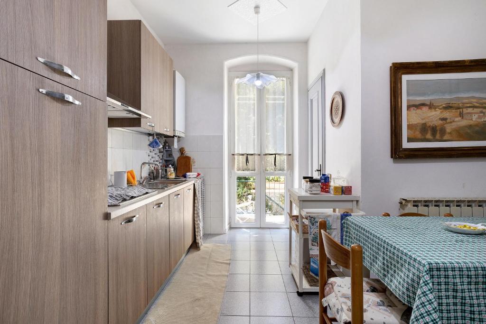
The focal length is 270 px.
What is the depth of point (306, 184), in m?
2.561
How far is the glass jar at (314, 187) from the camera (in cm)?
239.6
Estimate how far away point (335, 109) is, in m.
2.764
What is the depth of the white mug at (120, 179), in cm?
213.7
